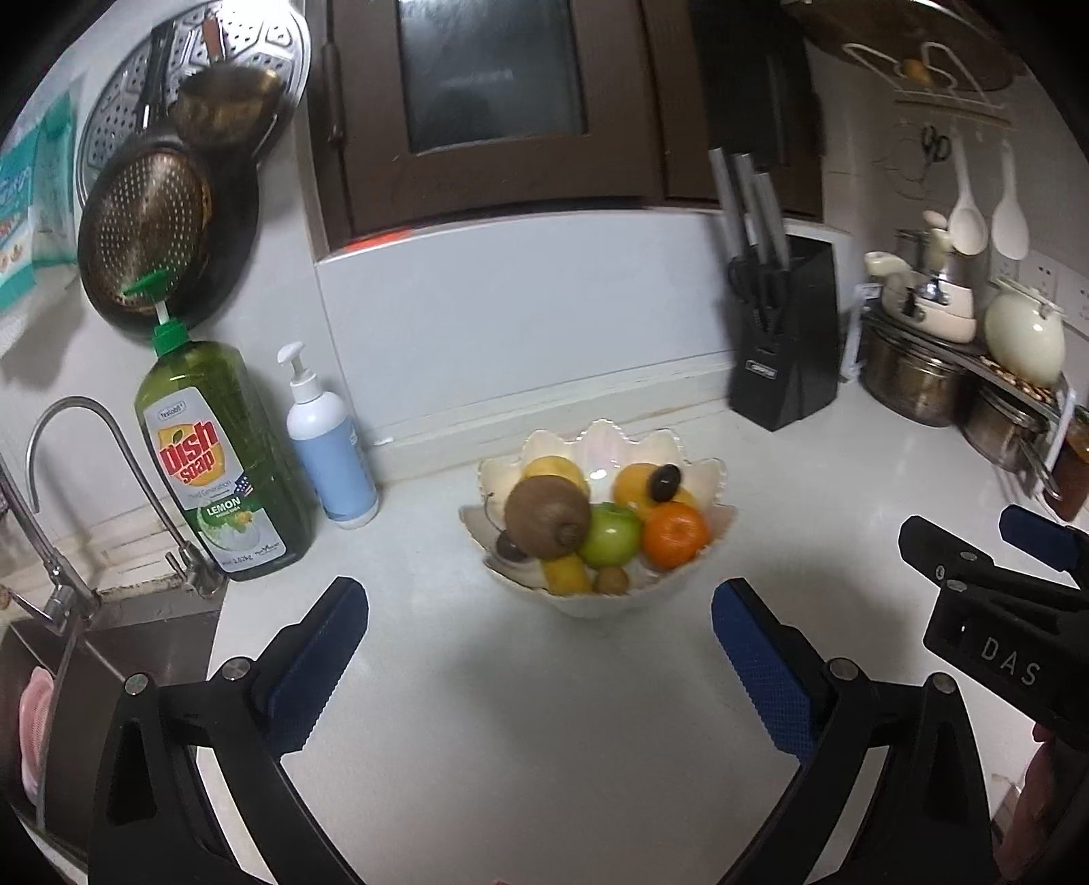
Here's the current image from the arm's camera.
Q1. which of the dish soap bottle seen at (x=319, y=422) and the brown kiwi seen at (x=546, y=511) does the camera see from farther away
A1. As for the dish soap bottle seen at (x=319, y=422) and the brown kiwi seen at (x=546, y=511), the farther away is the dish soap bottle.

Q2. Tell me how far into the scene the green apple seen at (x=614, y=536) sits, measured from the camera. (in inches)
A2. The green apple seen at (x=614, y=536) appears at a camera distance of 11.0 inches.

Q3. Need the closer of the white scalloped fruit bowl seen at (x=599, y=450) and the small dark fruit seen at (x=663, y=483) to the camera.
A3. Of the small dark fruit seen at (x=663, y=483) and the white scalloped fruit bowl seen at (x=599, y=450), the one nearer the lens is the small dark fruit.

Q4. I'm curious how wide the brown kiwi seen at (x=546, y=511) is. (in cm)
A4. The brown kiwi seen at (x=546, y=511) has a width of 5.5 centimetres.

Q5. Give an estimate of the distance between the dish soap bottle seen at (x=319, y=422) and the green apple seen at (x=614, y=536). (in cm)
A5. The distance separating the dish soap bottle seen at (x=319, y=422) and the green apple seen at (x=614, y=536) is roughly 25.7 centimetres.

